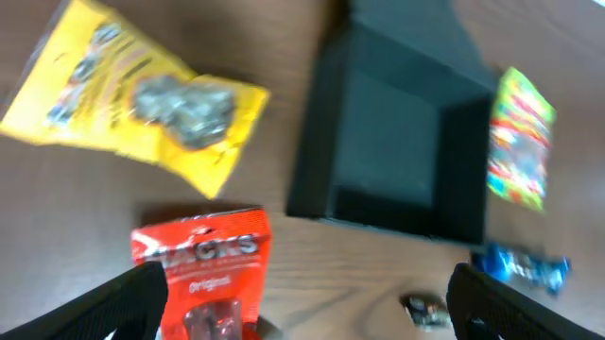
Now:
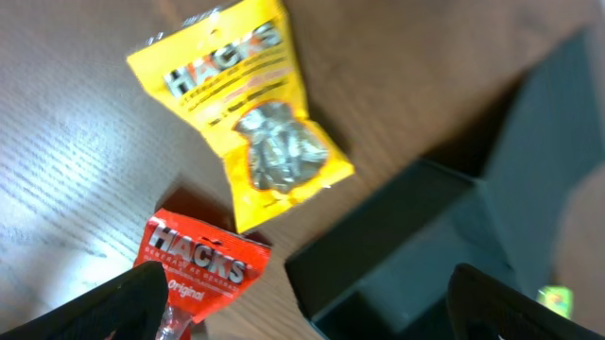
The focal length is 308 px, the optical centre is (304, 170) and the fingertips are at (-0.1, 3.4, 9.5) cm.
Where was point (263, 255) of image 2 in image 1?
[259, 216]
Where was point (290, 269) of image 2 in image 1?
[293, 211]
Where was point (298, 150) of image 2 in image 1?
[207, 104]
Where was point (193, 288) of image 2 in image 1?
[215, 278]
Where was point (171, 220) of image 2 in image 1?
[153, 239]
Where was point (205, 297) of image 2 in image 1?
[232, 277]
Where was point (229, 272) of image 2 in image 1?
[239, 248]
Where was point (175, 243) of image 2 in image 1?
[172, 257]
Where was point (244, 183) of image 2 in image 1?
[184, 157]
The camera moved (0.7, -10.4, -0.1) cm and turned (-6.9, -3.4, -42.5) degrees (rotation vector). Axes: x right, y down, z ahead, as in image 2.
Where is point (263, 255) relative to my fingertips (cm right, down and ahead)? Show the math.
Match in image 1: (259, 216)
Lens distortion: small
Without the rotation = (259, 216) rotated by (6.9, 3.4, 42.5) degrees = (270, 146)
Shift in y = 146 - 255 = -109 px
Pixels from centre = 146 - 170 = -24 px
Depth = (focal length * move down - pixels from centre * move ahead) / shift = (308 * (-10.4) - (-24) * (-0.1)) / (-109) = (-3203.2 - 2.4) / (-109) = -3205.6 / (-109) = 29.4 cm
Right of the camera = (x - centre x) * depth / focal length = (263 - 304) * 29.4 / 308 = -3.9 cm
Down from the camera = (y - centre y) * depth / focal length = (255 - 170) * 29.4 / 308 = 8.1 cm
Offset = (right, down, depth) - fingertips = (-3.9, 8.1, 29.4) - (-0.1, 3.4, 9.5) = (-3.8, 4.7, 19.9) cm
Is that point where the fingertips would close? no
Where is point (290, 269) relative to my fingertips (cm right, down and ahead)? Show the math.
Match in image 1: (293, 211)
Lens distortion: small
Without the rotation = (293, 211) rotated by (6.9, 3.4, 42.5) degrees = (298, 165)
Shift in y = 165 - 269 = -104 px
Pixels from centre = 165 - 170 = -5 px
Depth = (focal length * move down - pixels from centre * move ahead) / shift = (308 * (-10.4) - (-5) * (-0.1)) / (-104) = (-3203.2 - 0.5) / (-104) = -3203.7 / (-104) = 30.8 cm
Right of the camera = (x - centre x) * depth / focal length = (290 - 304) * 30.8 / 308 = -1.4 cm
Down from the camera = (y - centre y) * depth / focal length = (269 - 170) * 30.8 / 308 = 9.9 cm
Offset = (right, down, depth) - fingertips = (-1.4, 9.9, 30.8) - (-0.1, 3.4, 9.5) = (-1.3, 6.5, 21.3) cm
Is that point where the fingertips would close? no
